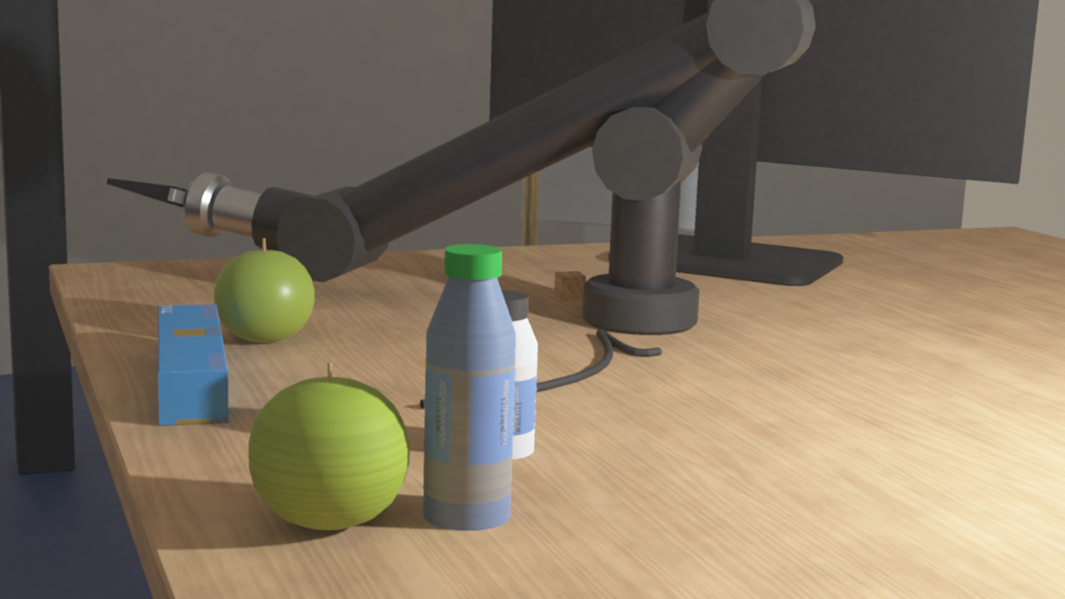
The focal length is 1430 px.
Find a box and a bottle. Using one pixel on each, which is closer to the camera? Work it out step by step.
Box: pixel (191, 366), depth ≈ 91.8 cm
Bottle: pixel (469, 395), depth ≈ 73.8 cm
Depths: 73.8 < 91.8
Closer: bottle
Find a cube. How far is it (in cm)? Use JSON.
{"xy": [569, 285], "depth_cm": 130.5}
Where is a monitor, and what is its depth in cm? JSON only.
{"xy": [809, 110], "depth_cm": 144.8}
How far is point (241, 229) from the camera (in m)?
1.310
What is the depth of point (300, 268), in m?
1.115
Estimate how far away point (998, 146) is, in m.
1.374
